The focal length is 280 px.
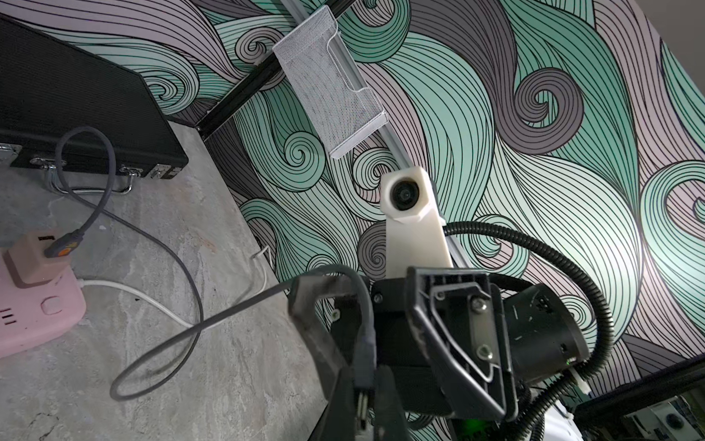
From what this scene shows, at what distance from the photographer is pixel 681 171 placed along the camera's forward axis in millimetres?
533

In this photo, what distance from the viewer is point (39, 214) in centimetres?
37.4

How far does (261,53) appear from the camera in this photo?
0.71 meters

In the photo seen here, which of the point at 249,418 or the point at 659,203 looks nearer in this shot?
the point at 249,418

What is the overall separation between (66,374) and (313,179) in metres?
0.54

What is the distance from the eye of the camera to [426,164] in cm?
66.3

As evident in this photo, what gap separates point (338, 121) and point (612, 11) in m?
0.59

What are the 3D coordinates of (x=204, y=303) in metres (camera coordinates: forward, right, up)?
(0.505, -0.256, -0.134)

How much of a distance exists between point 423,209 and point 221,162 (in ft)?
2.48

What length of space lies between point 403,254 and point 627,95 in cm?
68.6

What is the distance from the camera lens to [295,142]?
0.75 m

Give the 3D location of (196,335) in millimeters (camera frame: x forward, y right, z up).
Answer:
(463, -246, -170)

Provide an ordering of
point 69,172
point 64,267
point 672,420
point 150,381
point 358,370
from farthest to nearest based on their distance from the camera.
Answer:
point 672,420
point 69,172
point 150,381
point 64,267
point 358,370

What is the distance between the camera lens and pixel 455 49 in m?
0.63

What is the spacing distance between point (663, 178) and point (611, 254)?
170 millimetres

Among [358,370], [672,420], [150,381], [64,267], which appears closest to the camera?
[358,370]

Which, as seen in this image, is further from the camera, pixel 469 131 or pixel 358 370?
pixel 469 131

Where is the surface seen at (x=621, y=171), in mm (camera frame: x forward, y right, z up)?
(561, 554, 96)

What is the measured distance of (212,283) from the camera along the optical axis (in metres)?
0.54

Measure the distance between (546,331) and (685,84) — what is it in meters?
0.69

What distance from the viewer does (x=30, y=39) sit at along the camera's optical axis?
41.9 centimetres

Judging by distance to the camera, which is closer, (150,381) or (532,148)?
(150,381)

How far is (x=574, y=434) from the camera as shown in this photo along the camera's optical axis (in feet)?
0.98
